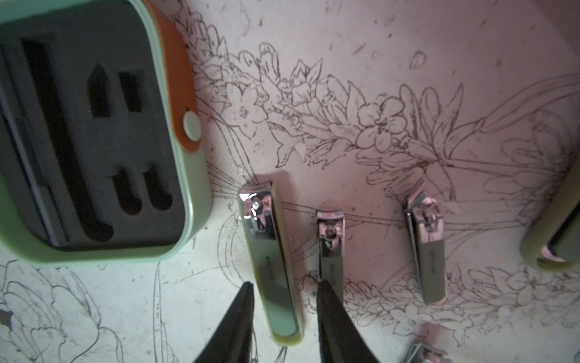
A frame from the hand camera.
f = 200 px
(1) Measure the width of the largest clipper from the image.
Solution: 0.017 m
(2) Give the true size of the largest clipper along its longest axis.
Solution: 0.086 m
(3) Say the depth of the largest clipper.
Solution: 0.094 m
